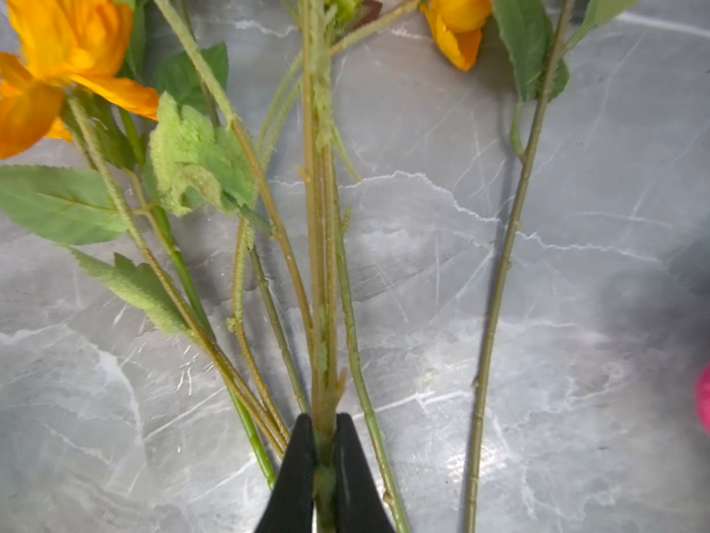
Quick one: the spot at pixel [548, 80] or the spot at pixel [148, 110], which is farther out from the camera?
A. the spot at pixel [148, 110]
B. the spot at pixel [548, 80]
B.
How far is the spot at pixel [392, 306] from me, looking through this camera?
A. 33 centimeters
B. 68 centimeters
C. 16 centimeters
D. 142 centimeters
C.
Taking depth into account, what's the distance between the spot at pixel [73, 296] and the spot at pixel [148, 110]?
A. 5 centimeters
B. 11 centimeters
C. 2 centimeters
B.
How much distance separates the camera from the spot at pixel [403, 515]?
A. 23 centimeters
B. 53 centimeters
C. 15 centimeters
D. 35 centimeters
C.
